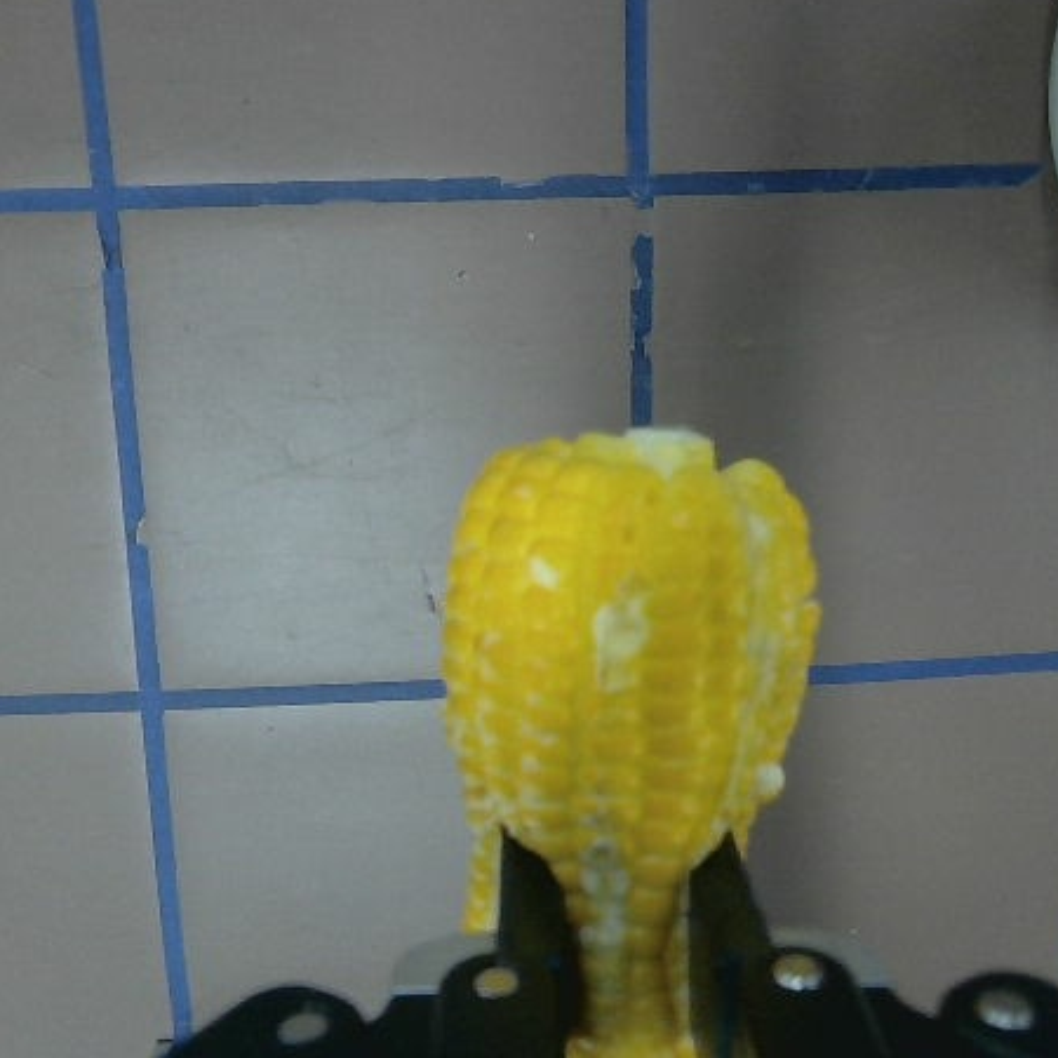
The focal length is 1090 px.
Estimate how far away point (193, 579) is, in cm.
52.2
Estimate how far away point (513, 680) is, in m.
0.14
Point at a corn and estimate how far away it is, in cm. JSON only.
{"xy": [633, 617], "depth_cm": 14.0}
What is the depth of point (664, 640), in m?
0.14
